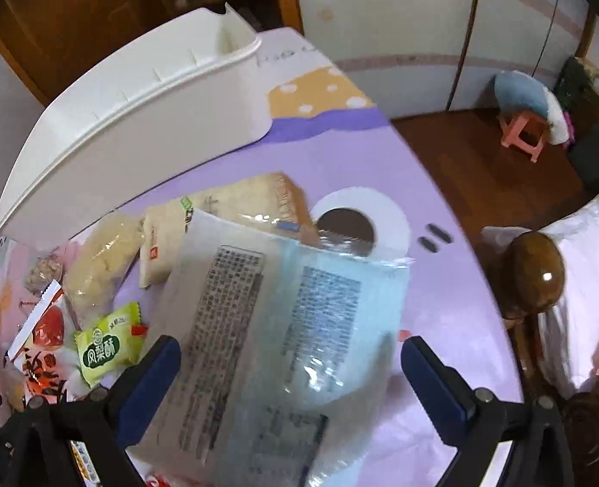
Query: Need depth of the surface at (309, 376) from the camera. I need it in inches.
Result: about 4.1 inches
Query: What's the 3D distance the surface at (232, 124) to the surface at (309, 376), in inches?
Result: about 6.8 inches
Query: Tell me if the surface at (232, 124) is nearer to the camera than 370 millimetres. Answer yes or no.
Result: yes
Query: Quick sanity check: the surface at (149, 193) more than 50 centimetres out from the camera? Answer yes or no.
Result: no
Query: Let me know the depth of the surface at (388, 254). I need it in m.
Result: about 0.154 metres
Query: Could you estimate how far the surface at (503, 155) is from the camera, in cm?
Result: about 97.5 centimetres
